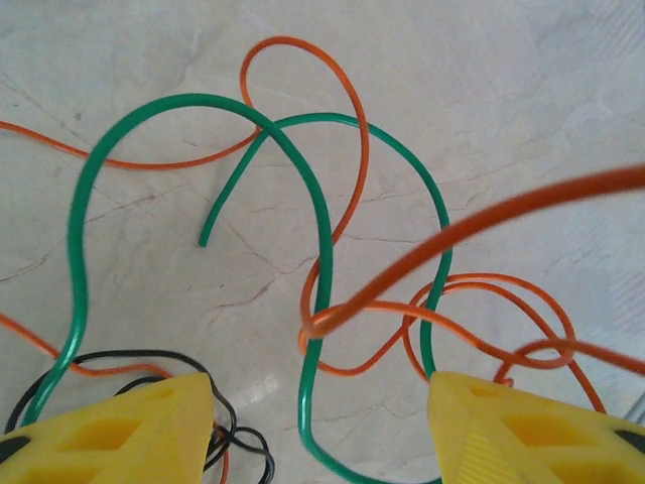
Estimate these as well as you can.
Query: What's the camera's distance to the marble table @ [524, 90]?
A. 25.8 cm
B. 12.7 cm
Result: A. 25.8 cm
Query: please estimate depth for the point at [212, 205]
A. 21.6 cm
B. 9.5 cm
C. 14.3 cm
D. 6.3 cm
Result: C. 14.3 cm
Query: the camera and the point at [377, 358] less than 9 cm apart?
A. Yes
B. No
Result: B. No
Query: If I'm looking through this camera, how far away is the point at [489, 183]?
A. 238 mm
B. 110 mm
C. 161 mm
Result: A. 238 mm
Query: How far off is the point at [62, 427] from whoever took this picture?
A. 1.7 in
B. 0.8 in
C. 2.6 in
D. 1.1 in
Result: C. 2.6 in
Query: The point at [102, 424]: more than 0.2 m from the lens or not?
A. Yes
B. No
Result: B. No
